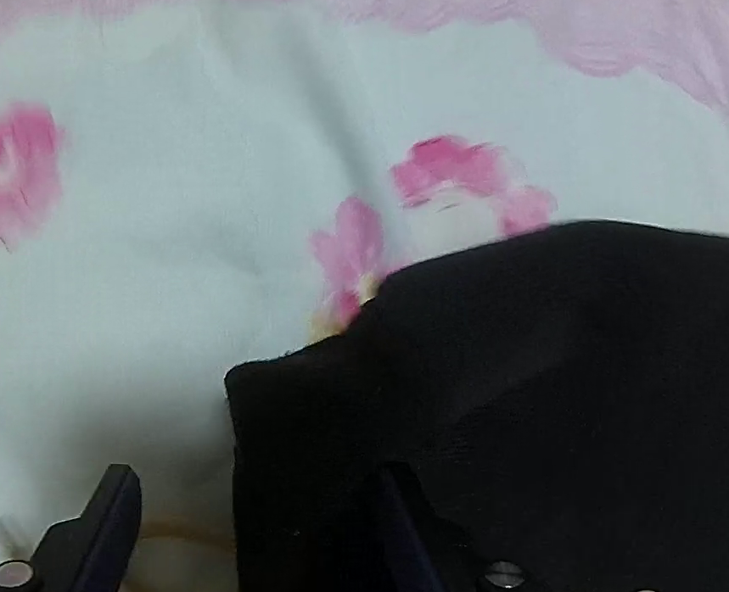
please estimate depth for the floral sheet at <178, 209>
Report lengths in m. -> Roughly 0.163 metres
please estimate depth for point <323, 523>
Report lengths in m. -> Roughly 0.129 metres
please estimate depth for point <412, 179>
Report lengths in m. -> Roughly 0.179 metres
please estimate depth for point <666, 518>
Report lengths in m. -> Roughly 0.153 metres
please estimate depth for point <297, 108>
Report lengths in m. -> Roughly 0.178 metres
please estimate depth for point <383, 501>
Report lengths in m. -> Roughly 0.110 metres
